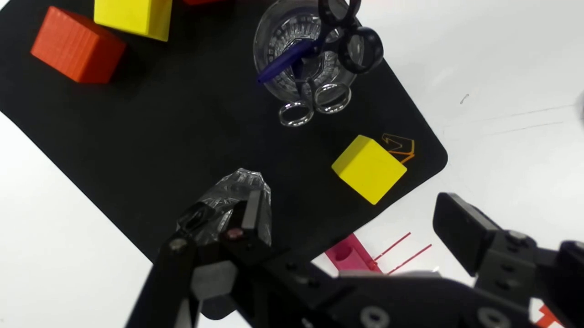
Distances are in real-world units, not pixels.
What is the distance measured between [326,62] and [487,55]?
218mm

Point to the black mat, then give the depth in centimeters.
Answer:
(182, 118), 35.4 centimeters

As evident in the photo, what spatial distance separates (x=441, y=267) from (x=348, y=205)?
5.87 inches

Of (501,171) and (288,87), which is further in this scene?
(501,171)

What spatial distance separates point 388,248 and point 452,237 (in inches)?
10.46

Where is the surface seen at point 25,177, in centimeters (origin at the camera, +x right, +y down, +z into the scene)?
(-31.5, 1.7, 37.6)

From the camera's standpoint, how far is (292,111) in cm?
21.8

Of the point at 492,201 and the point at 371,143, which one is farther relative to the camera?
the point at 492,201

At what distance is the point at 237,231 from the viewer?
11.4cm

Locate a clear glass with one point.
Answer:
(243, 179)

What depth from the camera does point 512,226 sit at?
1.251ft

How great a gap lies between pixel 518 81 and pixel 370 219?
221 millimetres

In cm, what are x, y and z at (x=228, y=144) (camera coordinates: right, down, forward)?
(-6.8, -2.2, 36.0)

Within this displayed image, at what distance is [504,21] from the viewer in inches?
12.73

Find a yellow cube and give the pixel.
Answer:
[370, 172]

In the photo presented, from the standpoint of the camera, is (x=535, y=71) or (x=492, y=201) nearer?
(x=535, y=71)

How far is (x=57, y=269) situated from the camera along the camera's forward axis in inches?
16.05

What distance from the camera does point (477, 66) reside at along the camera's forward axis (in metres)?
0.335

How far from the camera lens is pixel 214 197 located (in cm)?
26.2

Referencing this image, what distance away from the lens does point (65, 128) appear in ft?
1.179
